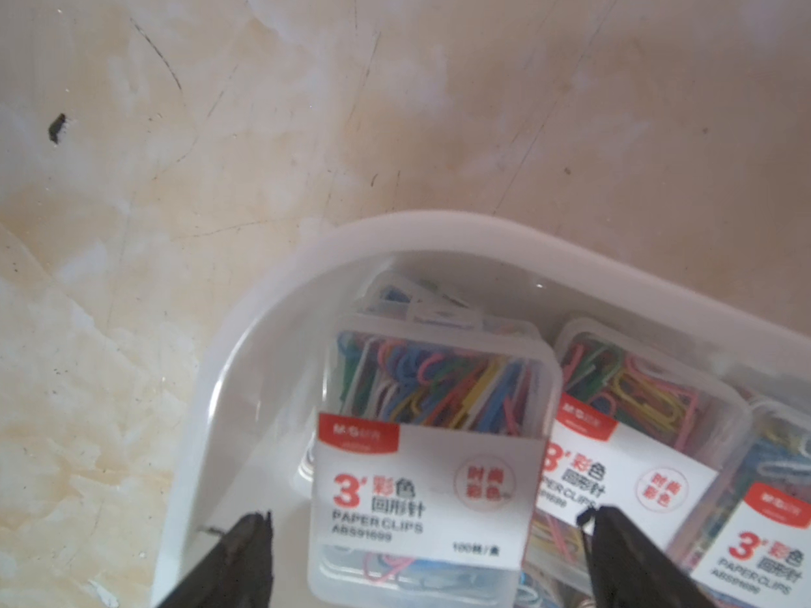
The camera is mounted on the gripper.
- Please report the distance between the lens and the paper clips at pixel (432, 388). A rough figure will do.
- 0.09 m
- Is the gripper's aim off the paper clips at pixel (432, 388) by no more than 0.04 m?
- Yes
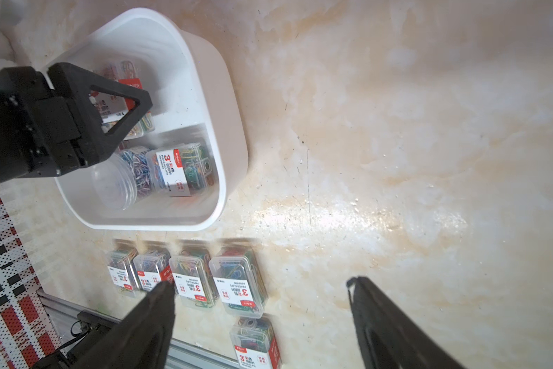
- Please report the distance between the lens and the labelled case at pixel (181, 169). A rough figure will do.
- 0.25 m
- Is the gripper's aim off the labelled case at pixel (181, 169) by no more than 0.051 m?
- No
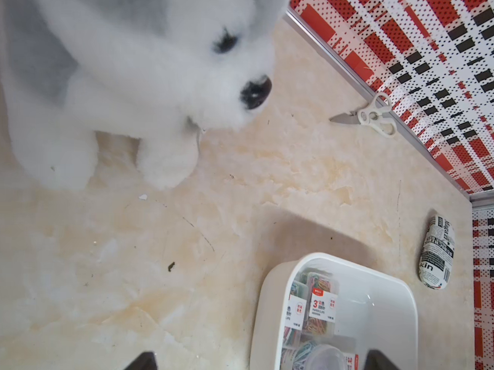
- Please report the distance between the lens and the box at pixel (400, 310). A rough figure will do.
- 0.37 m
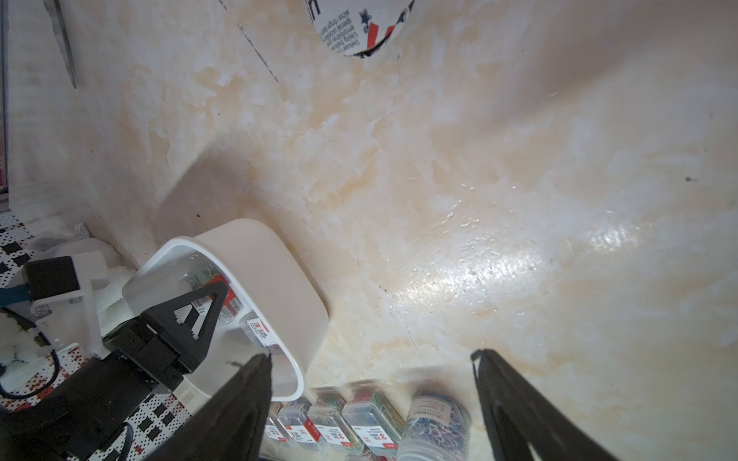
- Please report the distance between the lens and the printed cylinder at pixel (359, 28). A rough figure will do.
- 0.12 m
